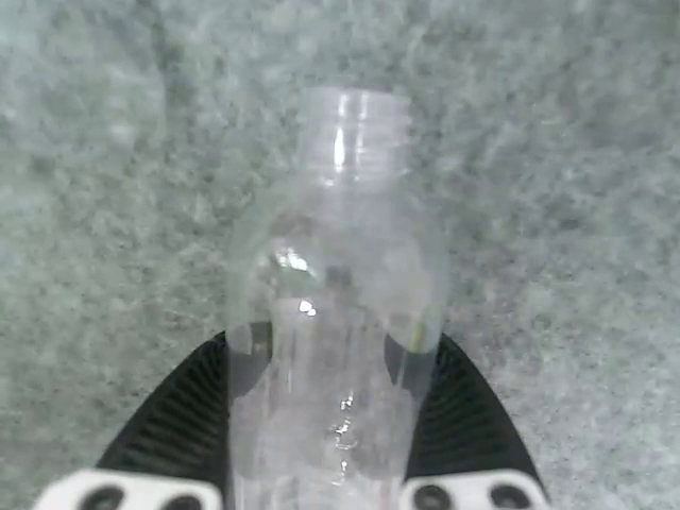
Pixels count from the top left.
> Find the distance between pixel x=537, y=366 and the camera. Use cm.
Around 13.4 cm
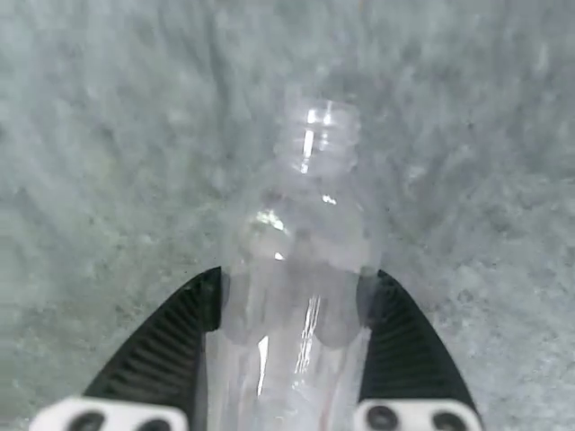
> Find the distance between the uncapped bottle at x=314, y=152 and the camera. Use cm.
Around 10.8 cm
